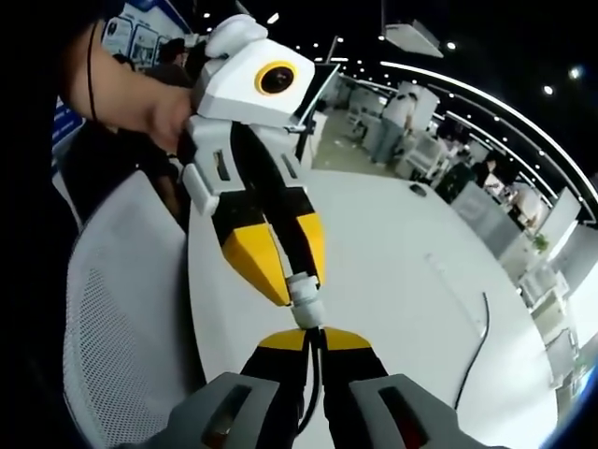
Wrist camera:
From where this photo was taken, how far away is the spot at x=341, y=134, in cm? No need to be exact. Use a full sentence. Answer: The distance between the lens and the spot at x=341, y=134 is 408 cm.
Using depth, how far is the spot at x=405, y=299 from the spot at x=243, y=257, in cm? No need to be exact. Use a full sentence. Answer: The segment joining the spot at x=405, y=299 and the spot at x=243, y=257 has a length of 38 cm.
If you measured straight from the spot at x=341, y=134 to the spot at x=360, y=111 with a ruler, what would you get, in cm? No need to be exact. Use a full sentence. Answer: Going straight from the spot at x=341, y=134 to the spot at x=360, y=111 covers 85 cm.
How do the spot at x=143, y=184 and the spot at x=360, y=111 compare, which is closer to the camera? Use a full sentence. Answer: Out of the spot at x=143, y=184 and the spot at x=360, y=111, closest to the camera is the spot at x=143, y=184.
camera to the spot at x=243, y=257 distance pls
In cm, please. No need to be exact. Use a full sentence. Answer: In this image, the depth of the spot at x=243, y=257 is roughly 10 cm.
